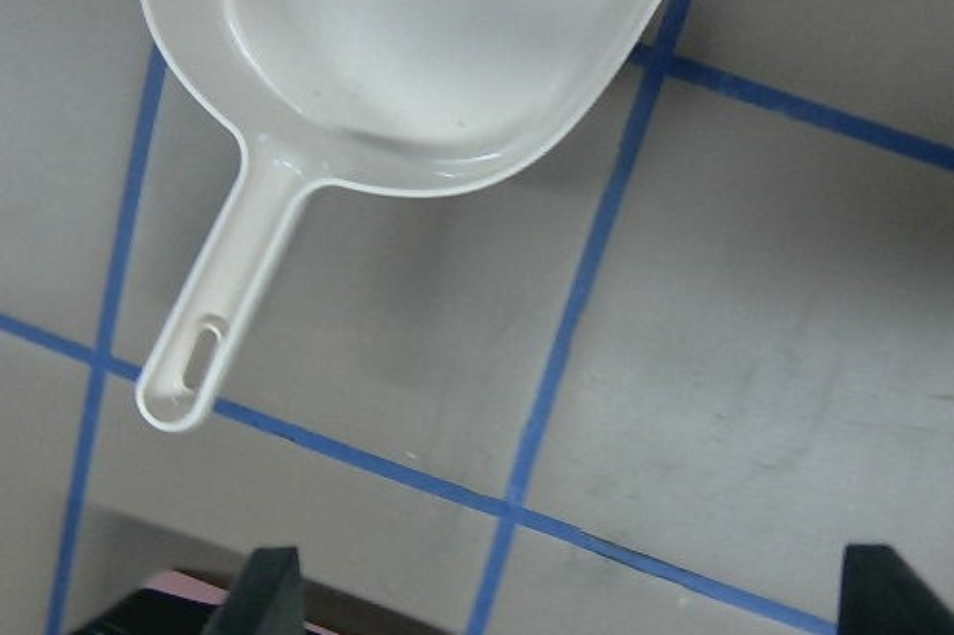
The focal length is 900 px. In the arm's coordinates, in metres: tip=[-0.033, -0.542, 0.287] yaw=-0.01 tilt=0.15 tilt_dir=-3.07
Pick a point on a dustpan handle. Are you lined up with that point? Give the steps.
Dustpan handle: at (198, 340)
Where the gripper would land: (635, 287)
Offset right in the image ≈ -0.189 m
Offset up in the image ≈ -0.013 m
Image right, in the arm's axes = (cos(yaw), sin(yaw)) = (cos(-0.01), sin(-0.01)) = (1.000, -0.010)
Image up, in the arm's axes = (-sin(yaw), cos(yaw)) = (0.010, 1.000)
Move = offset right * image right + offset up * image up = -0.189 * (1.000, -0.010) + (-0.013) * (0.010, 1.000) = (-0.189, -0.011) m
Goal = tip + move = (-0.033, -0.542) + (-0.189, -0.011) = (-0.222, -0.553) m
Distance to move = sqrt((-0.189)^2 + (-0.011)^2) = 0.189 m
Lined up (within 0.02 m)? 0.189 >= 0.02, so no
